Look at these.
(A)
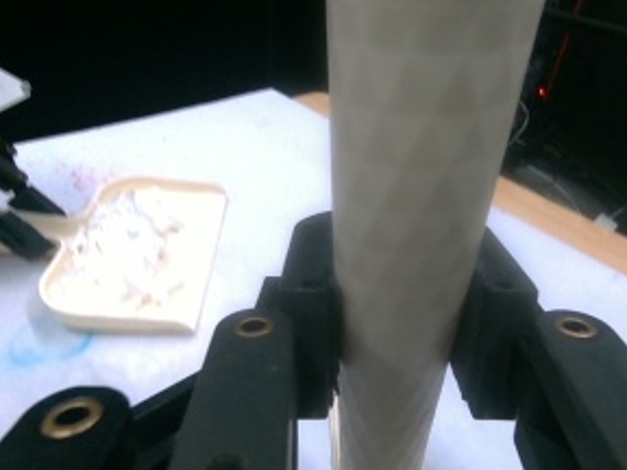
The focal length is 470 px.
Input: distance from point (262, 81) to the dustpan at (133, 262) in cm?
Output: 123.3
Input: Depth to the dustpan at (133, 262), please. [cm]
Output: 37.3
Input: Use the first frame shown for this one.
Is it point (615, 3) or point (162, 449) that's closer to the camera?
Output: point (162, 449)
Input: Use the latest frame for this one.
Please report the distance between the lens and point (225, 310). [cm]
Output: 34.6
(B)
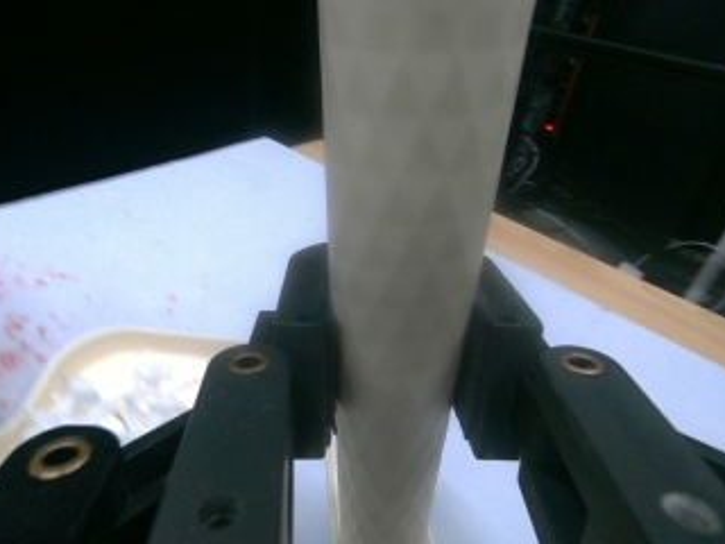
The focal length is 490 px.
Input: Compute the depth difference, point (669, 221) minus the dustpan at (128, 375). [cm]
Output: 128.7
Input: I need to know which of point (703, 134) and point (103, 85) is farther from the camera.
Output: point (703, 134)
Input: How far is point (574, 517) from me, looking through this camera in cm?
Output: 6.5
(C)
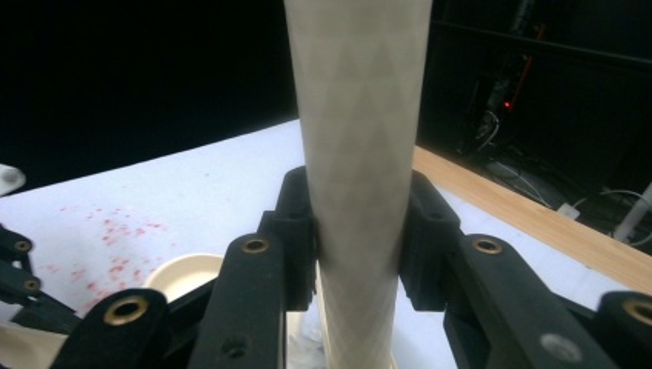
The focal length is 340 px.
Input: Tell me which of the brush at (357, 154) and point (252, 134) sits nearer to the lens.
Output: brush at (357, 154)
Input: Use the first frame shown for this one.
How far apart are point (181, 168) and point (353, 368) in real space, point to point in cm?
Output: 45.2
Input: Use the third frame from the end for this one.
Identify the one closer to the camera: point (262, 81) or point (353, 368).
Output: point (353, 368)
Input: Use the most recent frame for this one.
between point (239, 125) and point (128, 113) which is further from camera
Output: point (239, 125)
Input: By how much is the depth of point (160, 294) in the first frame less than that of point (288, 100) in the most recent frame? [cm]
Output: 95.1
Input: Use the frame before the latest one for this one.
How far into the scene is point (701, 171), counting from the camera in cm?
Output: 143.5
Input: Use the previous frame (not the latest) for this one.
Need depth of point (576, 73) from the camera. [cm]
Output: 170.5
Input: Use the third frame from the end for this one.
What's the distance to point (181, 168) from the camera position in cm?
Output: 50.6
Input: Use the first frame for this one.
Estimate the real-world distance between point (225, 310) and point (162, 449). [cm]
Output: 28.4
